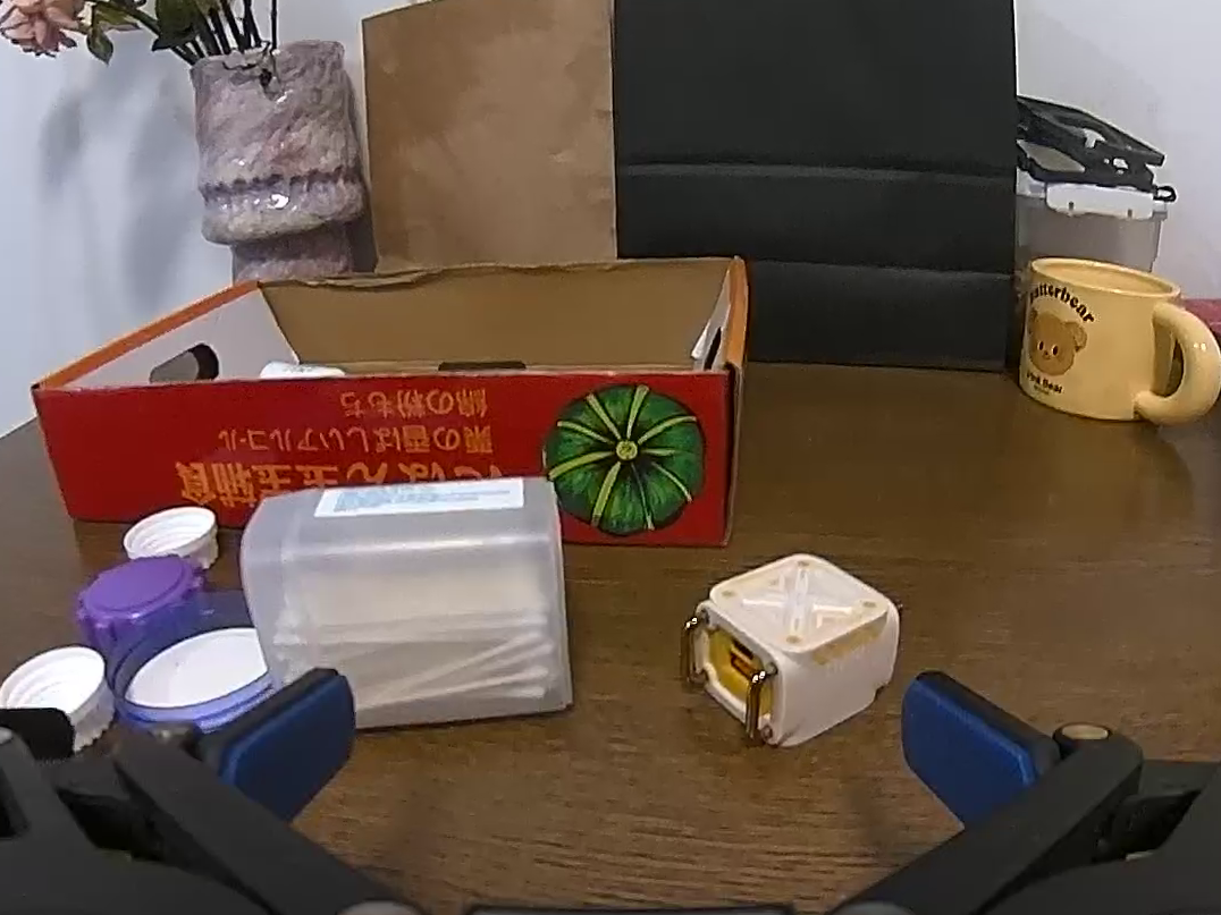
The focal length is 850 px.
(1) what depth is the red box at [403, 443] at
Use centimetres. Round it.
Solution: 32
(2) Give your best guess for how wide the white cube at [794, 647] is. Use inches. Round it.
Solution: 2
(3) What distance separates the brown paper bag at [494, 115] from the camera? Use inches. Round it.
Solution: 22
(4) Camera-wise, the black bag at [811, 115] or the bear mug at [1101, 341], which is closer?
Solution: bear mug
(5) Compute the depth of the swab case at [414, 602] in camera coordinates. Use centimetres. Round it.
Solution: 21
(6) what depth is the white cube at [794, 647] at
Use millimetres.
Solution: 207
